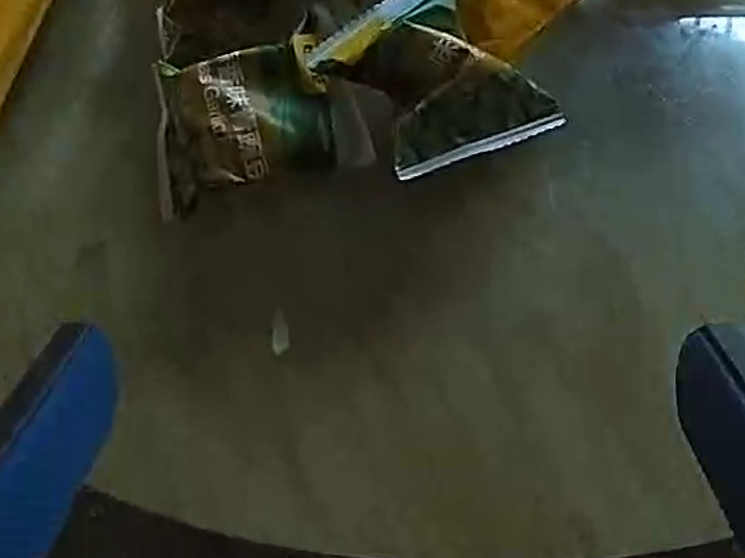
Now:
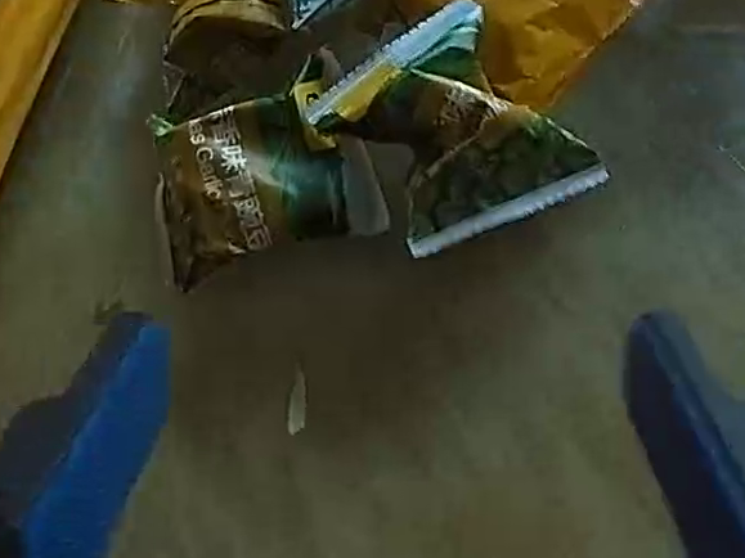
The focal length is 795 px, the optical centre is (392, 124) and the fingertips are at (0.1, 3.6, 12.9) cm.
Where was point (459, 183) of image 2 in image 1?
[438, 121]
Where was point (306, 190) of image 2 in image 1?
[301, 127]
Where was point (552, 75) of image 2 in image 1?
[516, 37]
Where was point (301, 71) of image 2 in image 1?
[299, 24]
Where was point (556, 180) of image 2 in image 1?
[522, 124]
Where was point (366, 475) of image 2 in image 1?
[345, 388]
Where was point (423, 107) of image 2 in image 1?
[412, 54]
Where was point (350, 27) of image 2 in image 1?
out of view
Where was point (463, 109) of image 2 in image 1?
[448, 56]
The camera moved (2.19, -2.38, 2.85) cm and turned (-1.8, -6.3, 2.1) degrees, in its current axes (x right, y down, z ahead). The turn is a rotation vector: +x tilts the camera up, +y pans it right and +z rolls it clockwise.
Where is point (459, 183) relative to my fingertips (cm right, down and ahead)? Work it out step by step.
In image 1: (438, 121)
Lens distortion: small
Without the rotation = (438, 121) rotated by (1.8, 6.3, -2.1) degrees = (526, 92)
Parallax in y = 92 - 183 = -91 px
Pixels from centre = 92 - 124 = -32 px
Depth = (focal length × move down - pixels from centre × move ahead) / parallax = (795 × (-2.38) - (-32) × 2.85) / (-91) = (-1892.1 - (-91.2)) / (-91) = -1800.9 / (-91) = 19.8 cm
Right of the camera = (x - centre x) × depth / focal length = (459 - 392) × 19.8 / 795 = 1.7 cm
Down from the camera = (y - centre y) × depth / focal length = (183 - 124) × 19.8 / 795 = 1.5 cm
From the fingertips = (right, down, depth) - fingertips = (1.7, 1.5, 19.8) - (0.1, 3.6, 12.9) = (1.6, -2.1, 6.9) cm
Would the fingertips close on that exact spot? no
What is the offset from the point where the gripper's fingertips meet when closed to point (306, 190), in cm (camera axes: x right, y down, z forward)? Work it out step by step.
In image 1: (301, 127)
Lens distortion: small
Without the rotation = (301, 127) rotated by (1.8, 6.3, -2.1) degrees = (388, 104)
Parallax in y = 104 - 190 = -86 px
Pixels from centre = 104 - 124 = -20 px
Depth = (focal length × move down - pixels from centre × move ahead) / parallax = (795 × (-2.38) - (-20) × 2.85) / (-86) = (-1892.1 - (-57)) / (-86) = -1835.1 / (-86) = 21.3 cm
Right of the camera = (x - centre x) × depth / focal length = (306 - 392) × 21.3 / 795 = -2.3 cm
Down from the camera = (y - centre y) × depth / focal length = (190 - 124) × 21.3 / 795 = 1.8 cm
From the fingertips = (right, down, depth) - fingertips = (-2.3, 1.8, 21.3) - (0.1, 3.6, 12.9) = (-2.4, -1.8, 8.4) cm
Would the fingertips close on that exact spot? no
